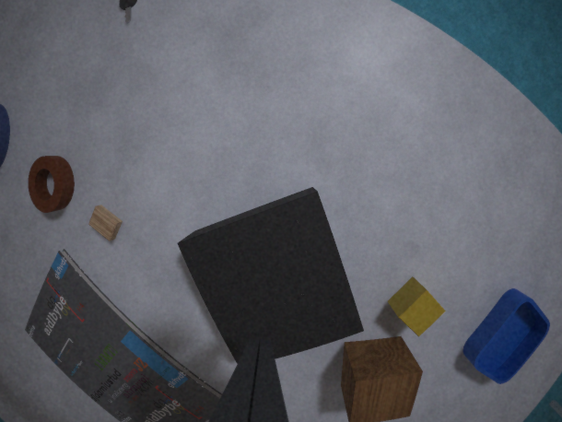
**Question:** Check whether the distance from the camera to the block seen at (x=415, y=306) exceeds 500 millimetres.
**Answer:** No

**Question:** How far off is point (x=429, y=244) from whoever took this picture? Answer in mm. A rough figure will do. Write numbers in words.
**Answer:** Two hundred forty-one millimetres

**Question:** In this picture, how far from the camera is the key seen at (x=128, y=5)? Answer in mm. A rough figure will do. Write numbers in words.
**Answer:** Two hundred ten millimetres

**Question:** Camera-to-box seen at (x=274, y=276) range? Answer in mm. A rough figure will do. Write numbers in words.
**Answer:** Two hundred three millimetres

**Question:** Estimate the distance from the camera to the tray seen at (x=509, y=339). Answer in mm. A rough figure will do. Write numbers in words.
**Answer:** Two hundred fifty-three millimetres

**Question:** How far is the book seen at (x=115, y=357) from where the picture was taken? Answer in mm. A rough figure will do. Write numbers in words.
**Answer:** Two hundred sixty-one millimetres

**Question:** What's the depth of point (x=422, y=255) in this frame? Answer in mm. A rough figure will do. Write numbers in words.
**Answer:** Two hundred forty-two millimetres

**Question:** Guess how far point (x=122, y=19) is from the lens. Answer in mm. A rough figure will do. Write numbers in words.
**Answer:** Two hundred fifteen millimetres

